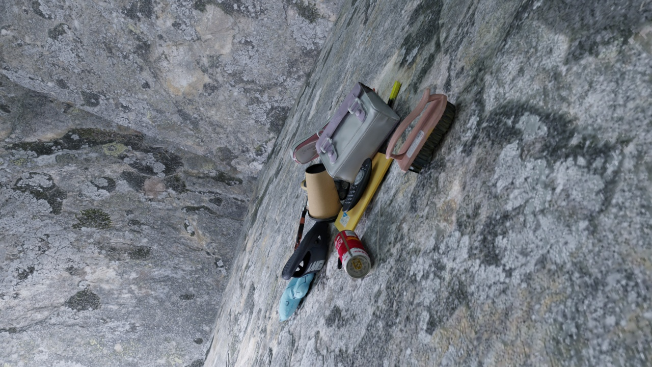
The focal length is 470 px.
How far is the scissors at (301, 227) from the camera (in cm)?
132.0
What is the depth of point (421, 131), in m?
0.786
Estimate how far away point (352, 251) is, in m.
0.915
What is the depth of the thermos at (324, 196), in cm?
116.5
